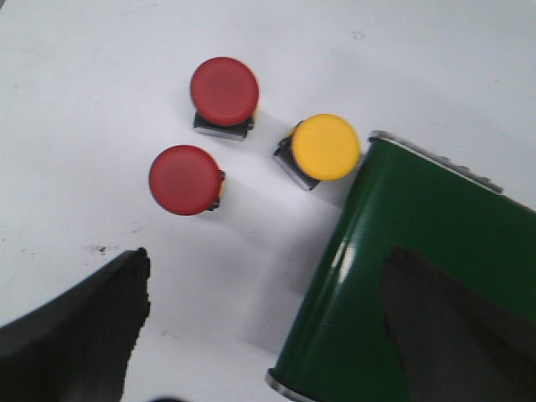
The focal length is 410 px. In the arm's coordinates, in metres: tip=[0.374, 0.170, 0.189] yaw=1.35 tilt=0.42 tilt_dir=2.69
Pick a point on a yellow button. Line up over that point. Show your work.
Yellow button: at (327, 146)
Where the gripper would land: (235, 240)
Error right in the image ≈ 0.046 m
Error up in the image ≈ 0.061 m
Image right, in the arm's axes = (cos(yaw), sin(yaw)) = (cos(1.35), sin(1.35)) = (0.219, 0.976)
Image up, in the arm's axes = (-sin(yaw), cos(yaw)) = (-0.976, 0.219)
Move = error right * image right + error up * image up = 0.046 * (0.219, 0.976) + 0.061 * (-0.976, 0.219) = (-0.049, 0.058) m
Target = tip + move = (0.374, 0.170) + (-0.049, 0.058) = (0.325, 0.228) m
Length of the move = sqrt((-0.049)^2 + 0.058^2) = 0.076 m
Lined up before moving (within 0.02 m)? 0.076 >= 0.02, so no
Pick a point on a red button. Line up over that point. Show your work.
Red button: at (224, 87)
Where the gripper would land: (235, 240)
Error right in the image ≈ -0.013 m
Error up in the image ≈ 0.091 m
Image right, in the arm's axes = (cos(yaw), sin(yaw)) = (cos(1.35), sin(1.35)) = (0.219, 0.976)
Image up, in the arm's axes = (-sin(yaw), cos(yaw)) = (-0.976, 0.219)
Move = error right * image right + error up * image up = -0.013 * (0.219, 0.976) + 0.091 * (-0.976, 0.219) = (-0.092, 0.007) m
Target = tip + move = (0.374, 0.170) + (-0.092, 0.007) = (0.282, 0.177) m
Length of the move = sqrt((-0.092)^2 + 0.007^2) = 0.092 m
Lined up before moving (within 0.02 m)? 0.092 >= 0.02, so no
